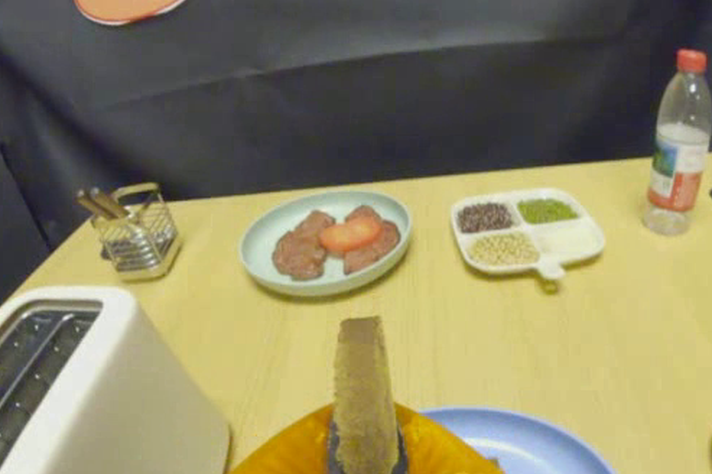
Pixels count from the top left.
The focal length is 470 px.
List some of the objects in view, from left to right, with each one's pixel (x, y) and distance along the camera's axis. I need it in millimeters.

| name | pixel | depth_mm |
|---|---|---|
| metal wire basket | [146, 243] | 502 |
| brown meat patty | [299, 255] | 514 |
| red tomato slice | [340, 239] | 518 |
| white divided tray | [558, 244] | 472 |

